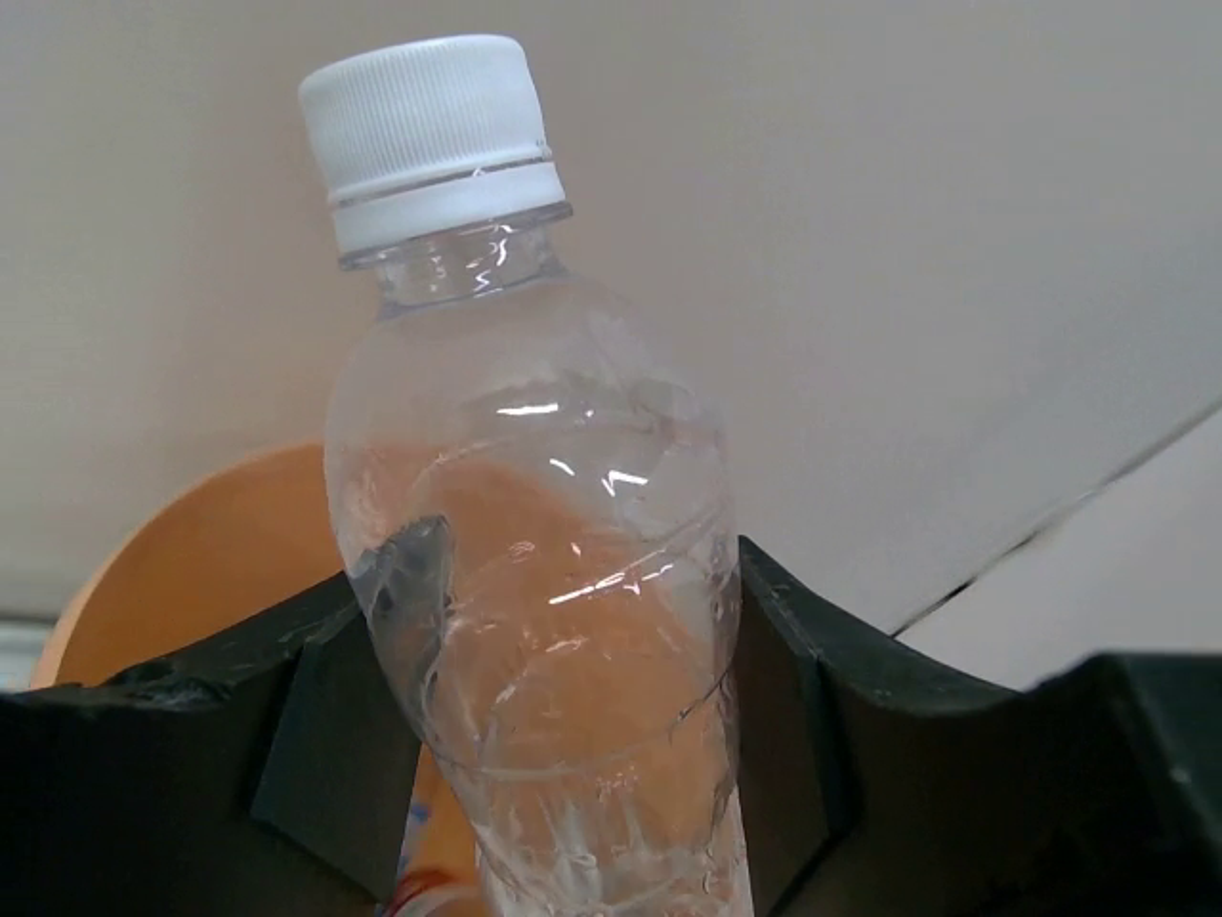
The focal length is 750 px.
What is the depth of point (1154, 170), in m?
0.359
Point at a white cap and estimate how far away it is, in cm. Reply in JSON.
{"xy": [426, 128], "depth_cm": 9.4}
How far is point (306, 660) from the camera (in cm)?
8.3
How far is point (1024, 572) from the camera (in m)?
0.619
